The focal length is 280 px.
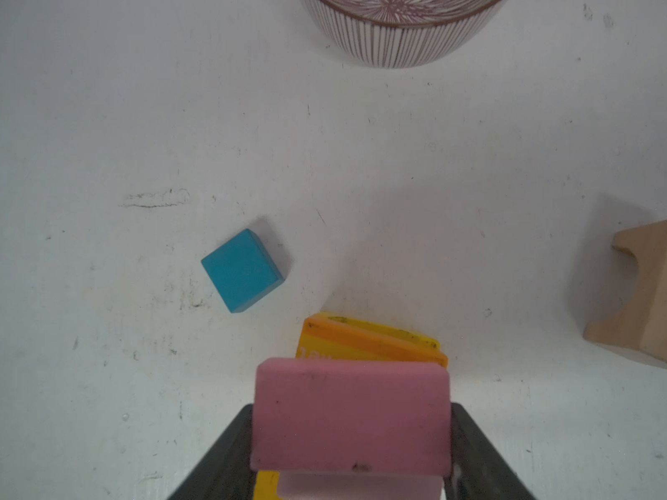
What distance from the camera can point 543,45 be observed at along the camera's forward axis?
164 mm

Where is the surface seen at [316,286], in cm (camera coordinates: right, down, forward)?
(-0.8, 2.0, 15.3)

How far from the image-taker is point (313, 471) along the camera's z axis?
0.256 feet

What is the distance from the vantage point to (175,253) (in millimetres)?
162

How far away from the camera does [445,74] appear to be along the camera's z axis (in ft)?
0.543

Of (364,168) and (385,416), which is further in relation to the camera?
(364,168)

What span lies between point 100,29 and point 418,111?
0.201m

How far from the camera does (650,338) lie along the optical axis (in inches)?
4.32

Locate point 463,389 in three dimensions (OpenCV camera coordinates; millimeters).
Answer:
(68, 68, 139)

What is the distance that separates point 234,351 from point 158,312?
48 mm

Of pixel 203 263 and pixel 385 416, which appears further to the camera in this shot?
pixel 203 263

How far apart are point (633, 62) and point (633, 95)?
0.019m

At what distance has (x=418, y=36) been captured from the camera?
0.110 meters

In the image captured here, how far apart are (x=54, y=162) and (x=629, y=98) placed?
0.335 m

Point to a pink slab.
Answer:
(350, 403)

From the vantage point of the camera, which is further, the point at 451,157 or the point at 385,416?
the point at 451,157

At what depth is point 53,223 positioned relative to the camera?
0.170 m

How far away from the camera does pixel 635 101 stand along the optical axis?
155 mm
